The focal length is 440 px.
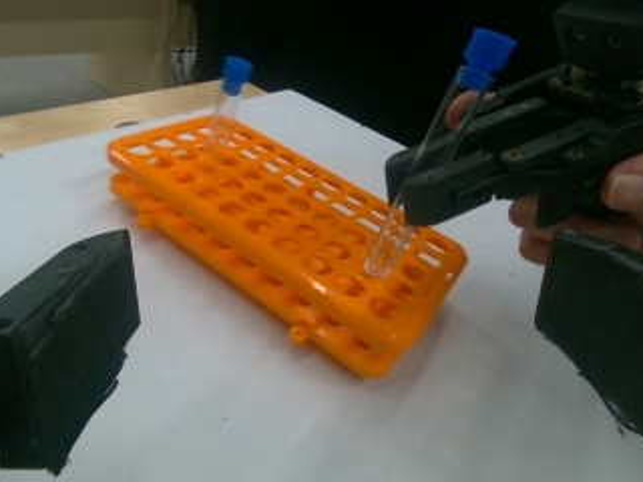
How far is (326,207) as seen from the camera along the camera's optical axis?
12.08 inches

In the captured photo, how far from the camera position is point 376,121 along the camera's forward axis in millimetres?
1245

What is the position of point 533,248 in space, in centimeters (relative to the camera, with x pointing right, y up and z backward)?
(11.5, -0.4, -24.6)

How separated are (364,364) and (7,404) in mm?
202

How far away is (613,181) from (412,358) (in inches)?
6.11

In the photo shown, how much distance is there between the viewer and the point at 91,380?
73mm

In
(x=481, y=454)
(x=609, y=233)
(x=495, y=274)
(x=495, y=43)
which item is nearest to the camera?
(x=495, y=43)

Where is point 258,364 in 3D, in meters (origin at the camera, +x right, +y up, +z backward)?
(-0.037, -0.071, -0.248)

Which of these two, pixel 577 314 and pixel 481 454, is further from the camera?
pixel 481 454

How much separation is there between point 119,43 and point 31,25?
12.64 inches

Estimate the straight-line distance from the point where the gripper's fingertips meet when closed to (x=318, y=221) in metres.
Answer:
0.18

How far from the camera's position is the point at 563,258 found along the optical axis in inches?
3.62

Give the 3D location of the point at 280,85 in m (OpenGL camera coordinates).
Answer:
(-0.138, 0.514, -1.432)

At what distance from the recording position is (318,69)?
131.8 centimetres

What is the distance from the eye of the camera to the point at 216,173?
30.4 centimetres

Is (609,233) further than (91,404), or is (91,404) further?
(609,233)

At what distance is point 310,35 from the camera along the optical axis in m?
1.29

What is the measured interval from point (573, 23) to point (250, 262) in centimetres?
20.8

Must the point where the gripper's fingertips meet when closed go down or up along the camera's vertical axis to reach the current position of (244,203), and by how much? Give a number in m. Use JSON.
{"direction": "up", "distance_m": 0.026}

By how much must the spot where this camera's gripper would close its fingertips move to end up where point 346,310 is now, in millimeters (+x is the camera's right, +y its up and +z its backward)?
(11, -35, -121)

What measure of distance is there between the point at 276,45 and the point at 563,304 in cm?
146.0

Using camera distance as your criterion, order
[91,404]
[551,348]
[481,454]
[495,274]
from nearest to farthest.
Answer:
[91,404], [481,454], [551,348], [495,274]

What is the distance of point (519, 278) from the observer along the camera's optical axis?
1.294ft

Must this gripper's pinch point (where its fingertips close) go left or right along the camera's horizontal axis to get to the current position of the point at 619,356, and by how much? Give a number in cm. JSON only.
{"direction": "right", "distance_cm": 5.0}

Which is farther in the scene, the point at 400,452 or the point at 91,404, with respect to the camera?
the point at 400,452

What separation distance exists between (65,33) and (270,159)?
1528 mm

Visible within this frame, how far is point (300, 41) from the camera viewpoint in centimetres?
132.1
